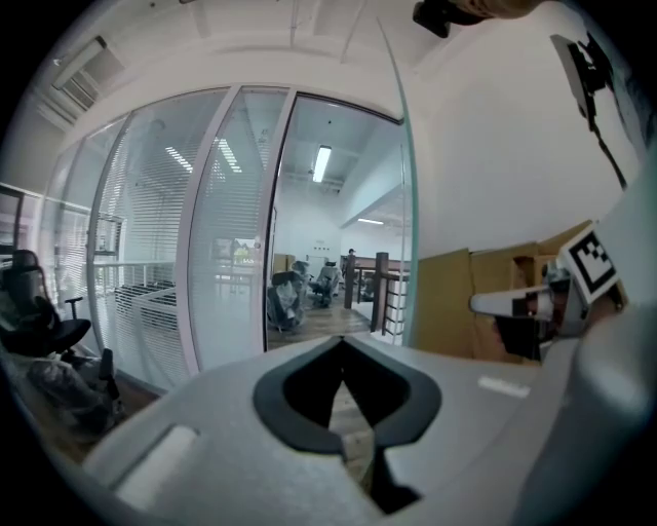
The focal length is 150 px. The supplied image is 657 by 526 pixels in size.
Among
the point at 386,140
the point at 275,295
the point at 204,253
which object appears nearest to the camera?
the point at 204,253

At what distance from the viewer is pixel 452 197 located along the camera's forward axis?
85.3 centimetres

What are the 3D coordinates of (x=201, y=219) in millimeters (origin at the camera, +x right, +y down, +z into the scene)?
(-680, -214, 648)

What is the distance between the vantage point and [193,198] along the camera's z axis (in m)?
0.618

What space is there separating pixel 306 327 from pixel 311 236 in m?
2.463

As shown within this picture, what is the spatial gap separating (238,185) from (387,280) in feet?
6.489

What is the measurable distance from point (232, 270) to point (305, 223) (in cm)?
350.5

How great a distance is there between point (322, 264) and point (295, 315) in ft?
7.178

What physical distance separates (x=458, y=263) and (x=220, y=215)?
1.188 metres

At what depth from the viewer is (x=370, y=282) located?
3.838 m

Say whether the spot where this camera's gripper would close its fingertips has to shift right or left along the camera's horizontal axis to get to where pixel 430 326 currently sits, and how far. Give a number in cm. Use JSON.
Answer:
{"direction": "right", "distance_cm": 48.2}

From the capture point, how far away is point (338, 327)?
2.382 meters

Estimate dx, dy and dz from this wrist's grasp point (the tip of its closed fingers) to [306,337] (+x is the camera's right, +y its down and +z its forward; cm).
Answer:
(-36.5, 99.8, 185.1)

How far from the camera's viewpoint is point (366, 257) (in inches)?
165.31

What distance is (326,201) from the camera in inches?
164.37

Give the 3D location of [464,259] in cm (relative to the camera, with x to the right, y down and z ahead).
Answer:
(59.6, -0.5, 57.5)

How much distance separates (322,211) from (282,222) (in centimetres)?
113.0

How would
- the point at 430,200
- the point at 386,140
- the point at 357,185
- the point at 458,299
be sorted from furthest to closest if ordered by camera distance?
the point at 357,185 → the point at 386,140 → the point at 430,200 → the point at 458,299

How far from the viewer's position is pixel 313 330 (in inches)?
86.81

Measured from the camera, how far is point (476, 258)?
1.708 feet

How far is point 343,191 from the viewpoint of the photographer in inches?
162.22

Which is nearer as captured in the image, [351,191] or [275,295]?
[275,295]

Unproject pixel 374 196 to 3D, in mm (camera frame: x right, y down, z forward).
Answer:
(731, -1125, 2559)

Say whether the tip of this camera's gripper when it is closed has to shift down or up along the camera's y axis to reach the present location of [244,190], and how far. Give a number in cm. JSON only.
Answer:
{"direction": "up", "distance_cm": 41.9}

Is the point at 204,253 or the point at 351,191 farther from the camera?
the point at 351,191

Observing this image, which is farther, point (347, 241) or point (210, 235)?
point (347, 241)

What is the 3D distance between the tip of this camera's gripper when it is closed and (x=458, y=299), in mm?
730
